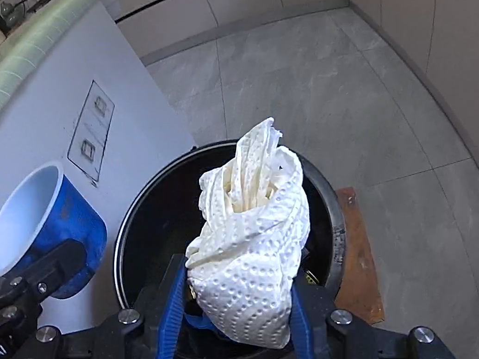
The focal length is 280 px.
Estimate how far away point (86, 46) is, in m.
0.455
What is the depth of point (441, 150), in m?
0.887
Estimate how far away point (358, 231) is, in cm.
44.9
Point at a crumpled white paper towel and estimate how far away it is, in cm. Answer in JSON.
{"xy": [253, 235], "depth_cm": 10.1}
